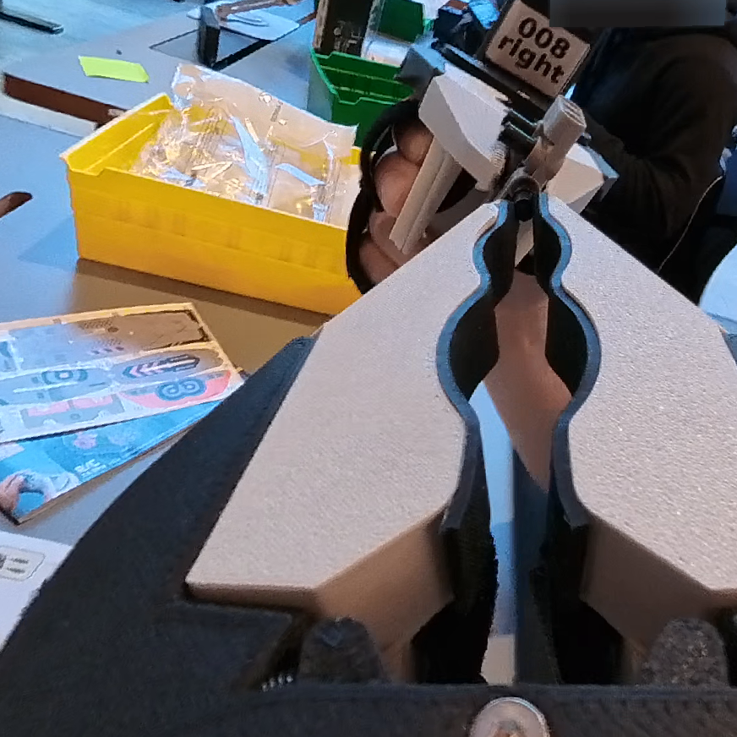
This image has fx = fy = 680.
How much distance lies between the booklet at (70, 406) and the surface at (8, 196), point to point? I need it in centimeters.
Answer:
31.9 cm
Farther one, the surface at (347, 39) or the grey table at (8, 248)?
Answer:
The surface at (347, 39)
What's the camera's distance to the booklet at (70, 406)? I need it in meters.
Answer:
0.543 m
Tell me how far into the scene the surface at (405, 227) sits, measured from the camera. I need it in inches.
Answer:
8.7 in
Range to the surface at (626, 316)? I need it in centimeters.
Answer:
9.3 cm
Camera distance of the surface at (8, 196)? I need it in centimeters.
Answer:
75.0 cm
